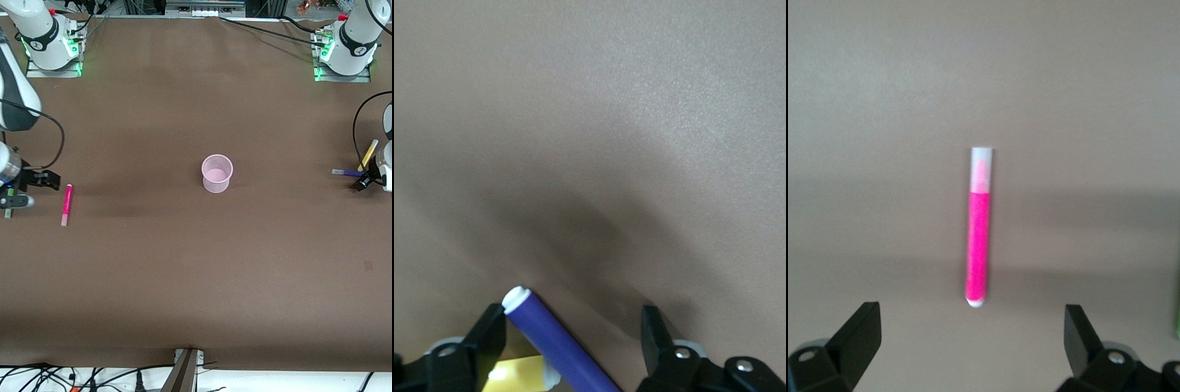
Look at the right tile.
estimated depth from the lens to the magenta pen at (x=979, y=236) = 25.8 centimeters
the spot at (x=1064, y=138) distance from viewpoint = 24.4 centimeters
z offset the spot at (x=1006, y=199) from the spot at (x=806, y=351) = 14.6 centimeters
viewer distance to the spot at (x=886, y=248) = 27.5 centimeters
